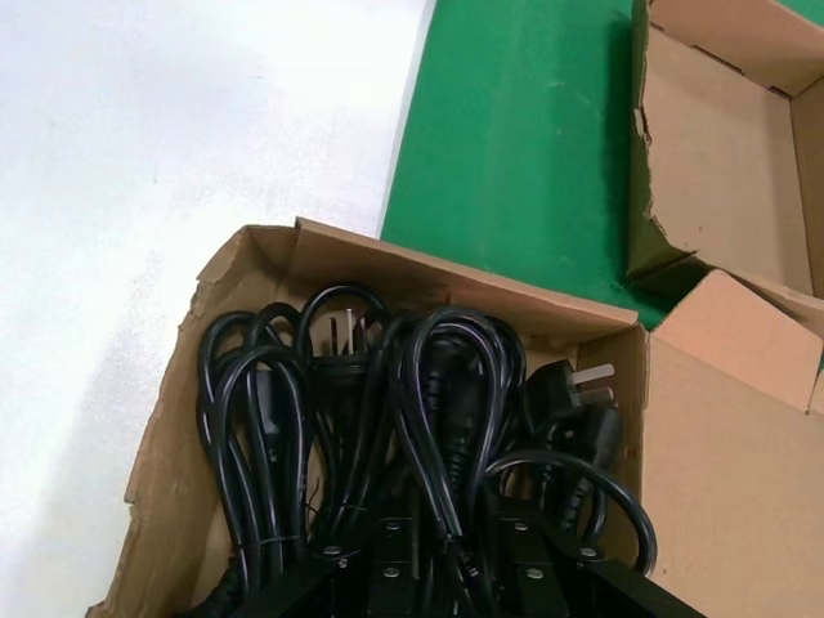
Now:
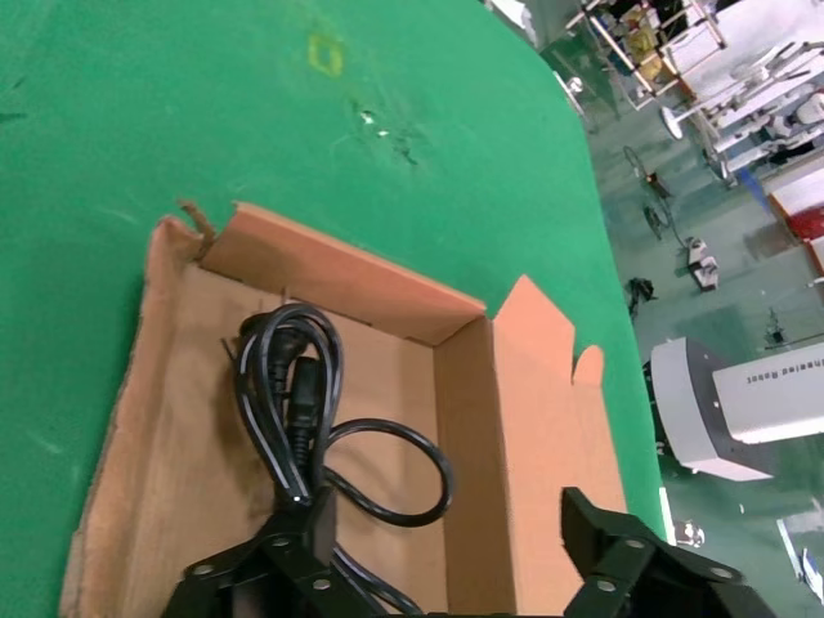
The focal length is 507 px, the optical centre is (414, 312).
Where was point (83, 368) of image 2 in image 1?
[592, 66]
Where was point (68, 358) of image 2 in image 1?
[585, 59]
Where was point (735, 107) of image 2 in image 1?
out of view
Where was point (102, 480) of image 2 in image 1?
[644, 86]
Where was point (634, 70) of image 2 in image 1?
out of view
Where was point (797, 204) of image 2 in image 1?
out of view
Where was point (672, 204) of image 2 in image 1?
out of view
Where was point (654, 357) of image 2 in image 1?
out of view
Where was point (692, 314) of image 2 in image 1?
out of view
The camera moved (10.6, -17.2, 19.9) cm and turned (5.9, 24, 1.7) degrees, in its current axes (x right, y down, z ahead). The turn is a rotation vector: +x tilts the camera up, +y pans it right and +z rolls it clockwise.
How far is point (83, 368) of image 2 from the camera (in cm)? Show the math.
Same point in image 1: (592, 66)
Lens distortion: small
Corrected for the turn = (592, 66) rotated by (-5.9, -24, -1.7) degrees = (364, 137)
Shift in x = 364 - 83 = 281 px
Pixels from centre = 364 - 414 = -50 px
Depth = (focal length * move right - pixels from centre * move ahead) / shift = (507 * 10.6 - (-50) * 19.9) / 281 = (5374.2 - (-995)) / 281 = 6369.2 / 281 = 22.7 cm
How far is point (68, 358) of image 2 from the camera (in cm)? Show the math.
Same point in image 1: (585, 59)
Lens distortion: small
Corrected for the turn = (585, 59) rotated by (-5.9, -24, -1.7) degrees = (358, 130)
Shift in x = 358 - 68 = 290 px
Pixels from centre = 358 - 414 = -56 px
Depth = (focal length * move right - pixels from centre * move ahead) / shift = (507 * 10.6 - (-56) * 19.9) / 290 = (5374.2 - (-1114.4)) / 290 = 6488.6 / 290 = 22.4 cm
